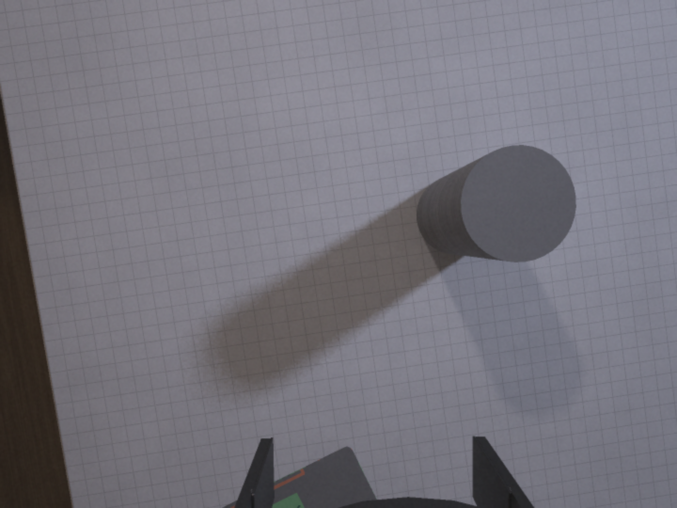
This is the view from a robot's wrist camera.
<question>Does the spot at (x=611, y=468) appear closer to the camera than the cylinder at (x=500, y=206) in this picture?
1: No
2: Yes</question>
<answer>1</answer>
<question>Compute the depth of the spot at (x=486, y=26) in camera coordinates.
1: 0.235 metres
2: 1.022 metres
3: 0.490 metres
4: 0.113 metres</question>
<answer>1</answer>
<question>Range to the spot at (x=205, y=162)?
1: 0.121 metres
2: 0.233 metres</question>
<answer>2</answer>
<question>Give me the range from the camera to the spot at (x=223, y=3).
1: 0.358 metres
2: 0.558 metres
3: 0.868 metres
4: 0.230 metres</question>
<answer>4</answer>
<question>How far does the spot at (x=179, y=362) lie from the point of view of this shot?
1: 0.155 metres
2: 0.236 metres
3: 0.102 metres
4: 0.360 metres</question>
<answer>2</answer>
<question>What depth would a depth sensor at the camera report for the spot at (x=307, y=171)?
1: 0.235 metres
2: 0.159 metres</question>
<answer>1</answer>
